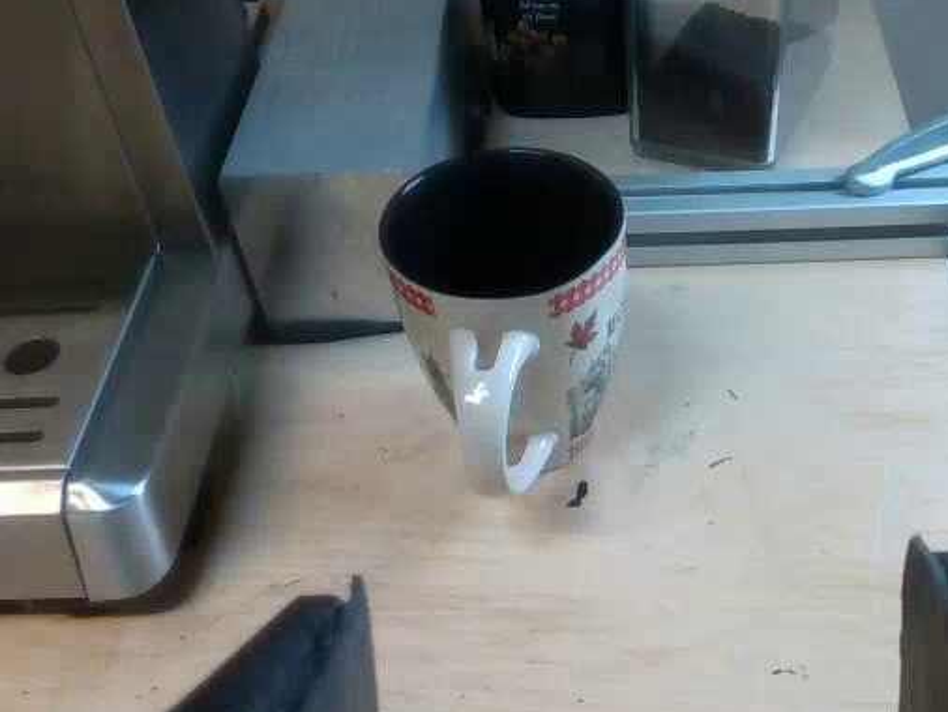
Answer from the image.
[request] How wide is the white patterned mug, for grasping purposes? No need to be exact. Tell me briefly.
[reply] Looks like 75 millimeters.
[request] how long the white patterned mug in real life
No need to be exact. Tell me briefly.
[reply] It measures roughly 115 millimeters.
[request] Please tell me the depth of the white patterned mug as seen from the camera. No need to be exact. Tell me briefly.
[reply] I'd estimate 356 millimeters.
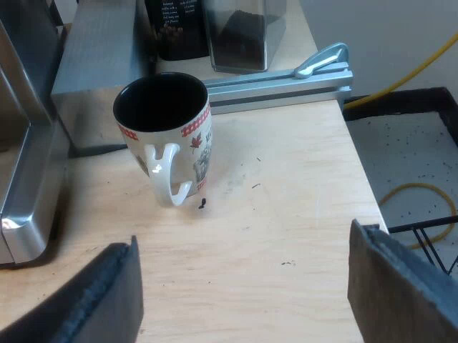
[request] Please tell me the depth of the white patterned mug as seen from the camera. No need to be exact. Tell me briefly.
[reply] I'd estimate 349 millimeters.
